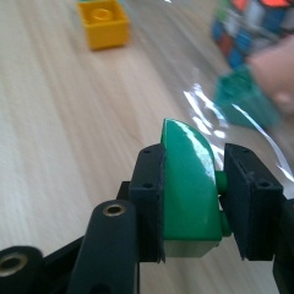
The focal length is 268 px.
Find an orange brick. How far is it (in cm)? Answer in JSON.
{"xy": [104, 22], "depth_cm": 19.0}
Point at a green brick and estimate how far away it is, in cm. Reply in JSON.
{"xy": [189, 184], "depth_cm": 9.2}
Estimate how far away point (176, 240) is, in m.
0.08
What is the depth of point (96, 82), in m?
0.19
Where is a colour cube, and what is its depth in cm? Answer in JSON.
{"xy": [271, 21], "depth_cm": 16.6}
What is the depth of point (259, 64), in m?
0.15
